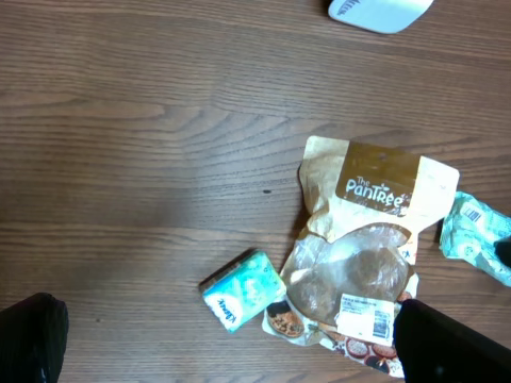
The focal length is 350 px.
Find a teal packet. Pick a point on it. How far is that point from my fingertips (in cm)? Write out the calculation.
Where the fingertips would meet: pixel (224, 314), depth: about 9.5 cm
Teal packet: pixel (477, 227), depth: about 39.7 cm
Ahead = object depth - fingertip depth = 39.7 - 9.5 = 30.2 cm
Right of the fingertips: about 29.0 cm
Down from the fingertips: about 0.6 cm
Total distance = sqrt(ahead^2 + right^2 + down^2) = sqrt(30.2^2 + 29.0^2 + 0.6^2) = 41.9 cm
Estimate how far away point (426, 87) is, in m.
0.399
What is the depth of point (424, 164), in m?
0.335
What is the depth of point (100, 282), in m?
0.347
